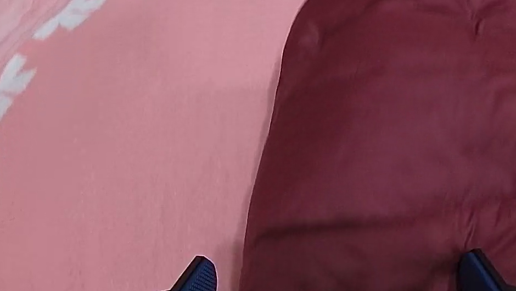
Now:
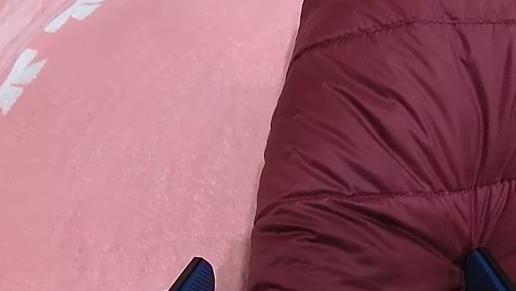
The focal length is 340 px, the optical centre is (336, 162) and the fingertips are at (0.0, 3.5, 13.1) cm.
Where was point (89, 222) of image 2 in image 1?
[86, 225]
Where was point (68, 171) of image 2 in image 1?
[62, 181]
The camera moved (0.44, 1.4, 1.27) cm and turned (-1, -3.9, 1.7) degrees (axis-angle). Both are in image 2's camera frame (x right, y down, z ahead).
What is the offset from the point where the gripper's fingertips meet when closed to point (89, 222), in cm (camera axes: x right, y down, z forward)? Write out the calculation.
In image 1: (86, 225)
Lens distortion: too large to triangulate
Estimated depth ≈ 15.4 cm
Right of the camera ≈ -14.0 cm
Down from the camera ≈ 3.4 cm
From the fingertips = (right, down, depth) - fingertips = (-14.0, 3.4, 15.4) - (0.0, 3.5, 13.1) = (-14.0, -0.1, 2.3) cm
Would the fingertips close on that exact spot? no
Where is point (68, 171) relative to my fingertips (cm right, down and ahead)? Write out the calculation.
In image 1: (62, 181)
Lens distortion: too large to triangulate
Estimated depth ≈ 17.4 cm
Right of the camera ≈ -17.8 cm
Down from the camera ≈ 0.6 cm
From the fingertips = (right, down, depth) - fingertips = (-17.8, 0.6, 17.4) - (0.0, 3.5, 13.1) = (-17.8, -2.9, 4.3) cm
Would the fingertips close on that exact spot? no
